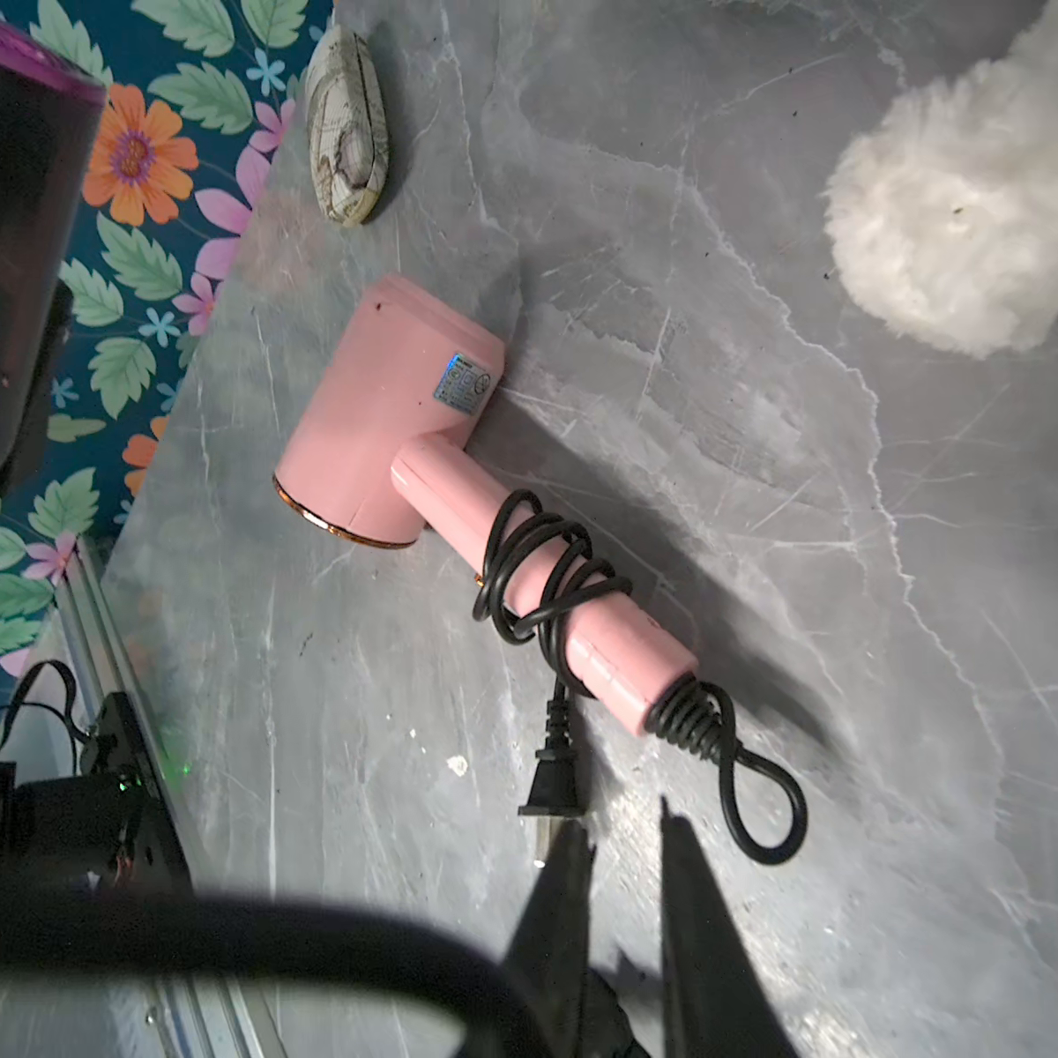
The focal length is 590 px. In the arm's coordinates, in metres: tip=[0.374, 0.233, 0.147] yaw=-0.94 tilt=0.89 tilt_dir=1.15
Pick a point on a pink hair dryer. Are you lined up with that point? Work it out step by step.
Pink hair dryer: at (377, 475)
Where the gripper would land if lowered straight down: (610, 853)
Offset right in the image ≈ -0.177 m
Offset up in the image ≈ 0.115 m
Image right, in the arm's axes = (cos(yaw), sin(yaw)) = (cos(-0.94), sin(-0.94)) = (0.590, -0.808)
Image up, in the arm's axes = (-sin(yaw), cos(yaw)) = (0.808, 0.590)
Move = offset right * image right + offset up * image up = -0.177 * (0.590, -0.808) + 0.115 * (0.808, 0.590) = (-0.012, 0.211) m
Target = tip + move = (0.374, 0.233) + (-0.012, 0.211) = (0.362, 0.444) m
Distance to move = sqrt((-0.012)^2 + 0.211^2) = 0.211 m
Lined up (within 0.02 m)? 0.211 >= 0.02, so no
